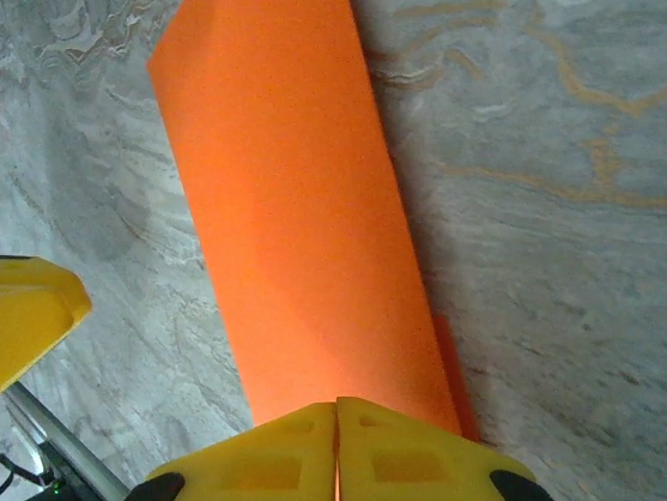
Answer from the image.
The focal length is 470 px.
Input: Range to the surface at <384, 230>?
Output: 4.2 inches
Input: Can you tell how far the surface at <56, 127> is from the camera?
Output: 9.7 inches
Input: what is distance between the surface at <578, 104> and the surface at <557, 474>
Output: 2.8 inches
